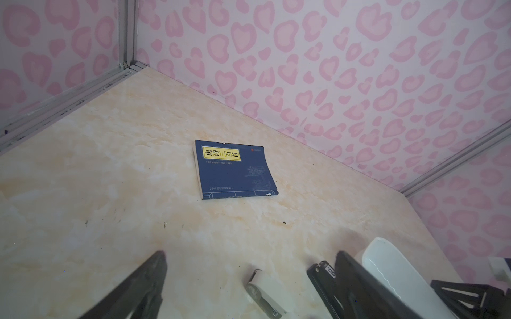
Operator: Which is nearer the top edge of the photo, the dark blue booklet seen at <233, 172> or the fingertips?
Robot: the dark blue booklet seen at <233, 172>
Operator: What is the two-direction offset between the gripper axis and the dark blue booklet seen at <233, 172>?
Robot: left 30 millimeters / down 114 millimeters
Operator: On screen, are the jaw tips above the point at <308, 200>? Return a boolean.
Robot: false
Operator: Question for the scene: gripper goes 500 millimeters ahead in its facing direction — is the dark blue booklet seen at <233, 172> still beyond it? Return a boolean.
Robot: false
